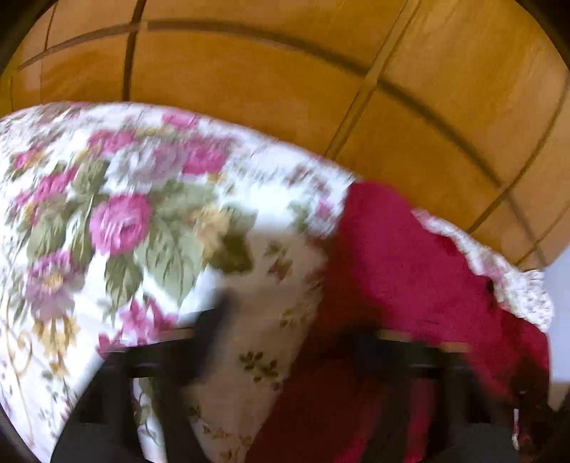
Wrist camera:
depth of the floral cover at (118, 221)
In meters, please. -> 0.122
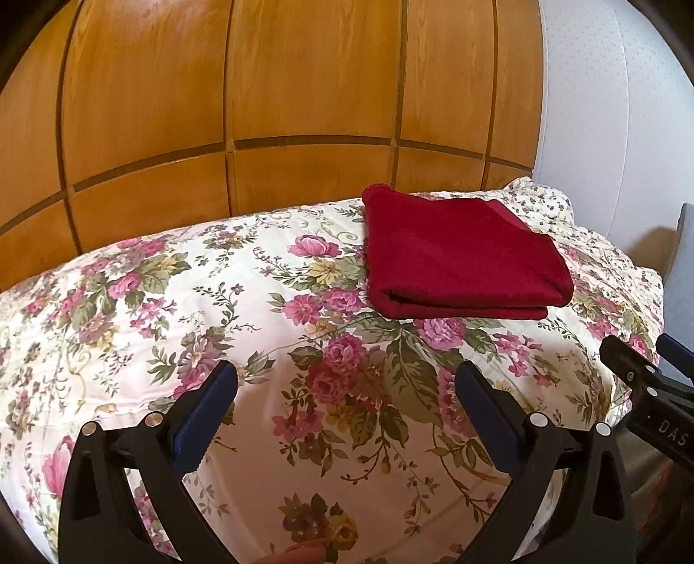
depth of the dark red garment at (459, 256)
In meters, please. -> 0.228
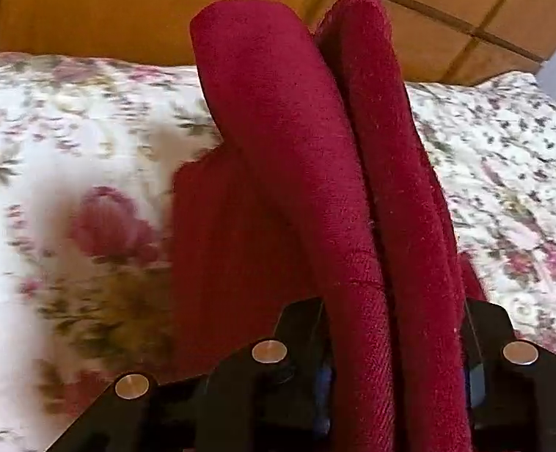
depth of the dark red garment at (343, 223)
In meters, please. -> 0.093
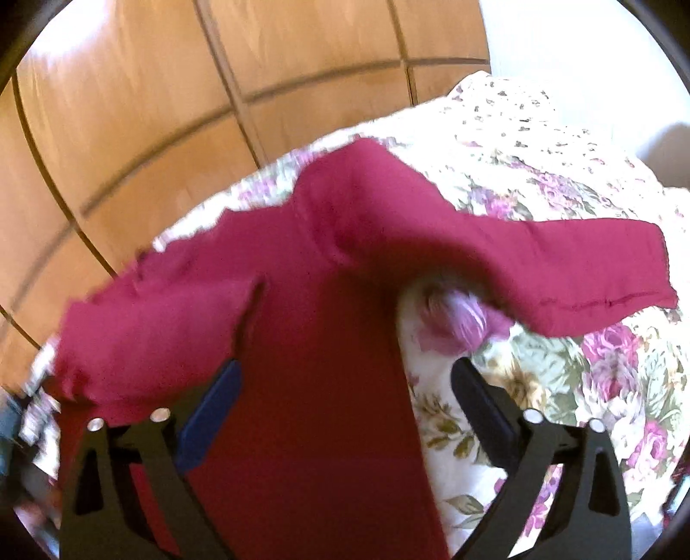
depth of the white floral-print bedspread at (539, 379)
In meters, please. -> 0.115
